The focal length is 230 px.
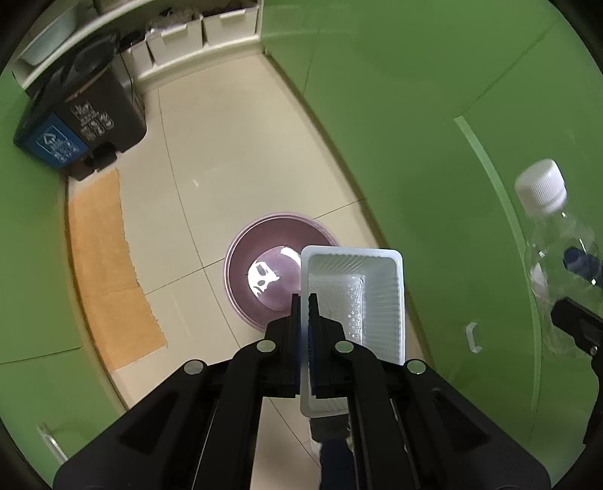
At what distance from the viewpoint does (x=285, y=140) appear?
654mm

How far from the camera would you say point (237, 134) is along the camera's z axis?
0.638m

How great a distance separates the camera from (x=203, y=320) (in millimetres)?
532

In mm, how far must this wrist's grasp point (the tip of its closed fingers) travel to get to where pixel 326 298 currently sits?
23

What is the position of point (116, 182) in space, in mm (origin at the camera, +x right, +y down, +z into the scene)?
(-597, -199, 559)

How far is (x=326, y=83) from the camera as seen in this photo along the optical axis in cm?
48.5

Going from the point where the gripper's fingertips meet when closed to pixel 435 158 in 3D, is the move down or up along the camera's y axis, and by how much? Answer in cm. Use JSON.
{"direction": "up", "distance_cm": 17.6}

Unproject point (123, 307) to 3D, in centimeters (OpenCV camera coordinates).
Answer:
(-50.0, 17.8, 49.8)

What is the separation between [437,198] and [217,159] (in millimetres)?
574

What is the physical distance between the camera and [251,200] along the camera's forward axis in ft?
1.986

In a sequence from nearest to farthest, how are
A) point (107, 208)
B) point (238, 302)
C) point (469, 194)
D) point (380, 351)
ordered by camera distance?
1. point (380, 351)
2. point (469, 194)
3. point (238, 302)
4. point (107, 208)

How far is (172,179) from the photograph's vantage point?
58.6 cm

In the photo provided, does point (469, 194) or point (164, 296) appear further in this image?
point (164, 296)

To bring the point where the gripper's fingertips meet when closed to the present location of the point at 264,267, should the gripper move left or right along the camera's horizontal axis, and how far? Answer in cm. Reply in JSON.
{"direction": "left", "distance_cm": 8.1}

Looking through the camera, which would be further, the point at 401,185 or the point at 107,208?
the point at 107,208

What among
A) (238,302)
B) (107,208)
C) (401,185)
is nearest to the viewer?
(238,302)

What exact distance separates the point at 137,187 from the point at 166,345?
46.8 cm

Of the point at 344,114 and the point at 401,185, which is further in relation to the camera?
the point at 344,114

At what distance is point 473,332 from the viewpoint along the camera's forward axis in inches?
13.90

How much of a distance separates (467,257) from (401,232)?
0.629 feet

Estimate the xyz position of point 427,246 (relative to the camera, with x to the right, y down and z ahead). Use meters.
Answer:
(0.263, 0.005, 0.428)

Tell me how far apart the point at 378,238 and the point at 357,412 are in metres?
0.623

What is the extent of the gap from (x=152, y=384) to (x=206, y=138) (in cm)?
75.0

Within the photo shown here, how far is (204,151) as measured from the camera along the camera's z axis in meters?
0.614

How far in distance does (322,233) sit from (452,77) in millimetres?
339

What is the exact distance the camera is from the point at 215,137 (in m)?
0.627

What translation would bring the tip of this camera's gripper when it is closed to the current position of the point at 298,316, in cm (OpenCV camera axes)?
(-0.1, -0.2, -3.0)
